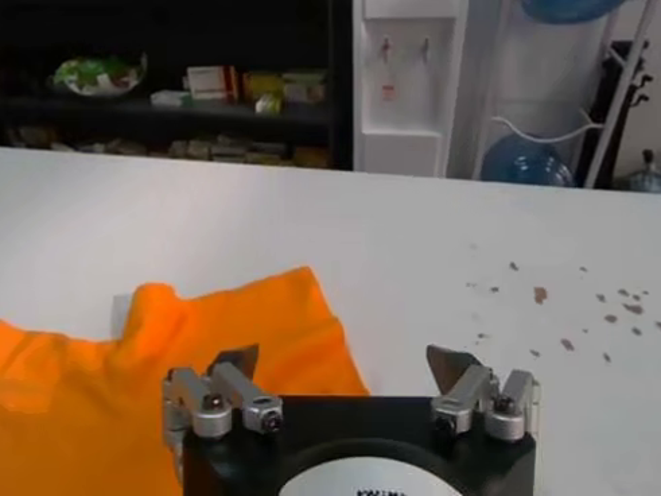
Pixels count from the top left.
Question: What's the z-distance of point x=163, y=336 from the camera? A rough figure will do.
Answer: 27 centimeters, roughly.

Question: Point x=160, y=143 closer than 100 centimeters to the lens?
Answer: no

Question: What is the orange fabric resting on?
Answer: The orange fabric is resting on a white tabletop.

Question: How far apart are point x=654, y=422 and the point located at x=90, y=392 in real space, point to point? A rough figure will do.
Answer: Estimated: 30 centimeters.

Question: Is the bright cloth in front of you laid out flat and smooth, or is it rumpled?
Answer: Rumpled

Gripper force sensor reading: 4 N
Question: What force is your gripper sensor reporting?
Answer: 4 N

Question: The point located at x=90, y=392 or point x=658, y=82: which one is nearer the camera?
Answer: The point located at x=90, y=392 is the nearer one.

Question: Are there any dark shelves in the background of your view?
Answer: Yes, at the upper left

